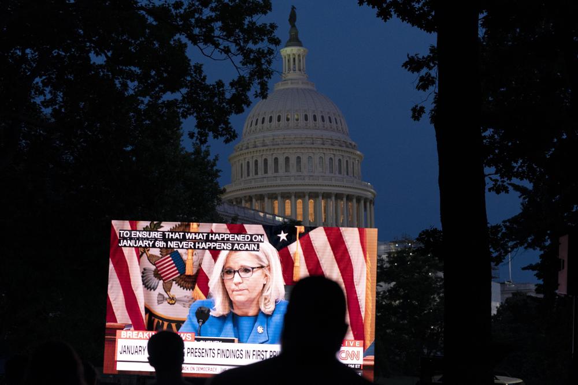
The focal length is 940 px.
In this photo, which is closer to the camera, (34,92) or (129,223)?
(129,223)

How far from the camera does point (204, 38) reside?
1981cm

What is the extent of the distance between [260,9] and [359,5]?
7135 mm

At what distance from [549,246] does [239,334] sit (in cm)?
1108

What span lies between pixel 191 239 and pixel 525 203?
43.6ft

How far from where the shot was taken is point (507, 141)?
20.7m

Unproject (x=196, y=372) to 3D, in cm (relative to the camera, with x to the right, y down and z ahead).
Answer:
(-162, 316, 1650)

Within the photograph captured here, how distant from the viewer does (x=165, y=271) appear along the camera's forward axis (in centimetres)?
1694

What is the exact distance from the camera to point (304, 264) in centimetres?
1689

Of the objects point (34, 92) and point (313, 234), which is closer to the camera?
point (313, 234)

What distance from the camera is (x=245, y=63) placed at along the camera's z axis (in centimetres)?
2014

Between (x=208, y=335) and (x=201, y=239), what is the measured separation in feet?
5.66

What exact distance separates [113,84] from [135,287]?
5.45 metres

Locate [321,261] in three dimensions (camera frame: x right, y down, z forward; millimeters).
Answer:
(591, 1255, 17016)

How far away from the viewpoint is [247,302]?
16.7m

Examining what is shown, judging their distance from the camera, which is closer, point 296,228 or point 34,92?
point 296,228

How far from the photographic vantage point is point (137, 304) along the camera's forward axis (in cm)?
1700

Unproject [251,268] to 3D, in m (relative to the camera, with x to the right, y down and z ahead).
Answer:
(-0.67, 1.37, 16.89)

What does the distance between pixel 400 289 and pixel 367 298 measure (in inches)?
2094

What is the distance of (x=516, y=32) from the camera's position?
74.1 ft

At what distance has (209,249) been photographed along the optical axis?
16938 mm
